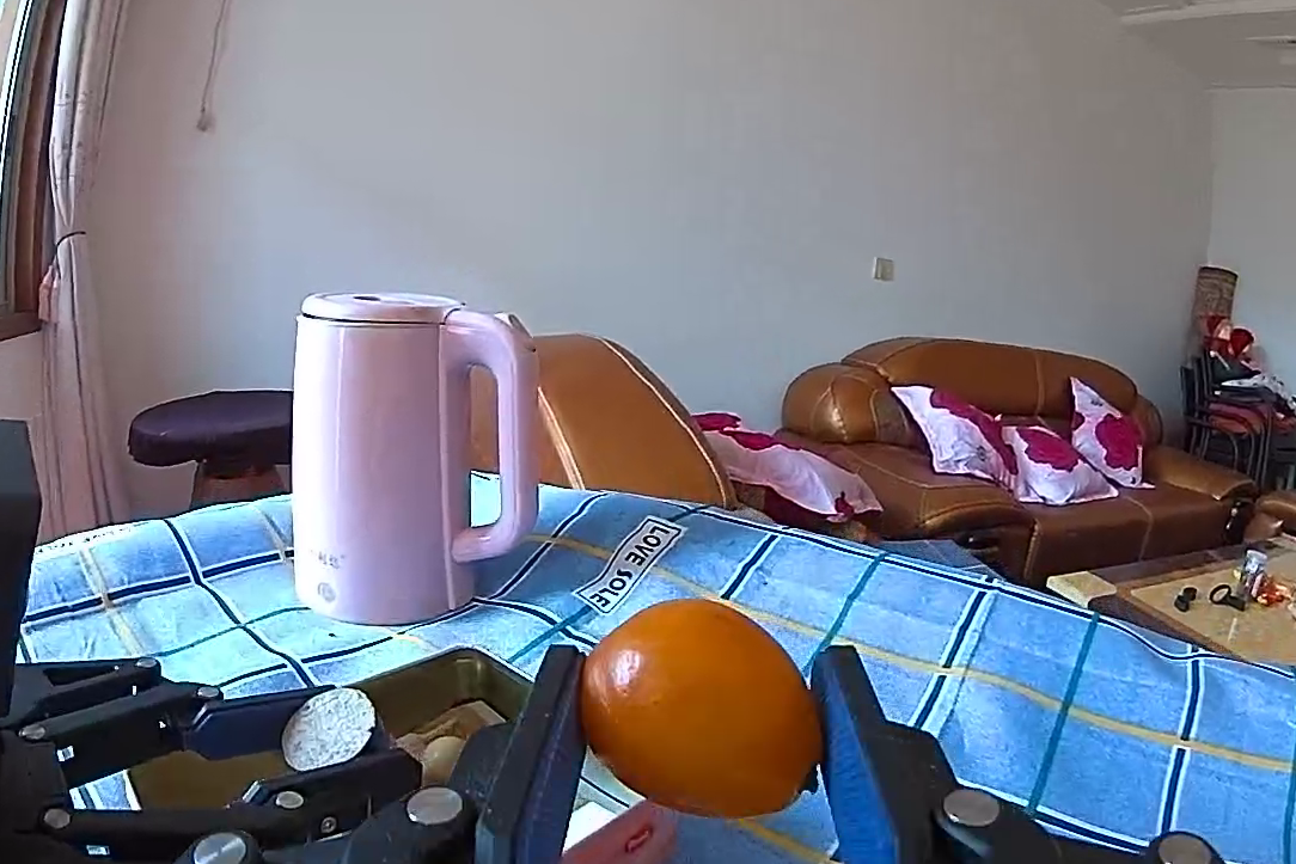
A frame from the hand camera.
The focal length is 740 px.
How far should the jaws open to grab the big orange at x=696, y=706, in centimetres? 3.8
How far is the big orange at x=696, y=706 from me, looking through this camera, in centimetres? 10.1
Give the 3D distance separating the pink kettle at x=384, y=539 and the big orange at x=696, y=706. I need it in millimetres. 410
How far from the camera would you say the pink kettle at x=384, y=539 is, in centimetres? 45.6
